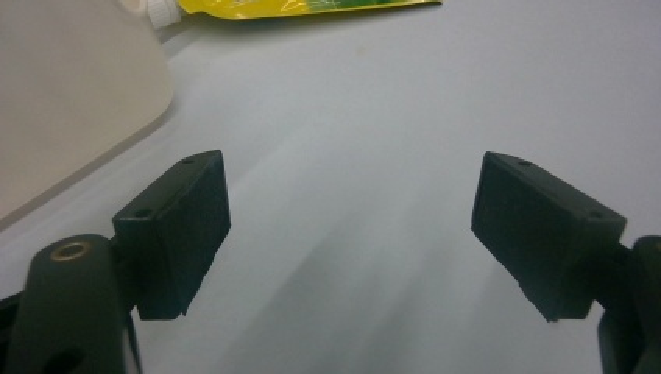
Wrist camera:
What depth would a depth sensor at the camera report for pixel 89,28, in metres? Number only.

0.116

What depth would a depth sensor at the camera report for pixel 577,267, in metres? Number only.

0.071

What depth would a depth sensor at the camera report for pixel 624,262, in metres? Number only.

0.067

